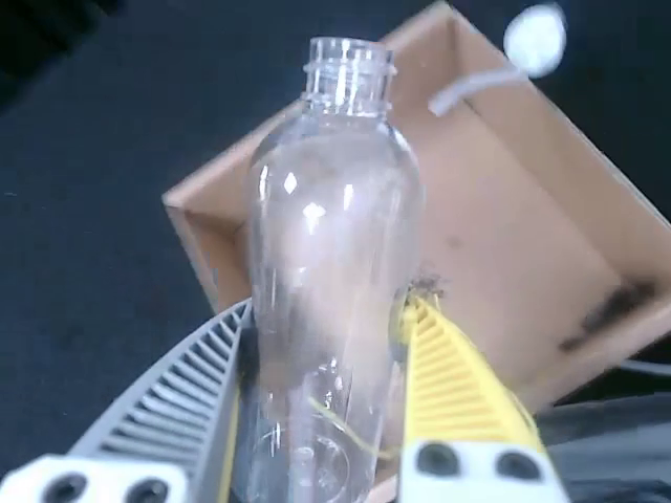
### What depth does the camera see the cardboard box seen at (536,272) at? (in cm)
Looks like 25.0 centimetres.

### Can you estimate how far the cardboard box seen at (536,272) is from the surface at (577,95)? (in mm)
Roughly 112 millimetres.

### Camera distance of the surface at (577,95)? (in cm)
That's 27.9 centimetres.

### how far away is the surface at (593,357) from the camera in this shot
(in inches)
8.3 inches from the camera.

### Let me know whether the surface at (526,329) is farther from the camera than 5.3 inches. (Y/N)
Y

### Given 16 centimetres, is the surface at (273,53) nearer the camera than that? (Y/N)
N

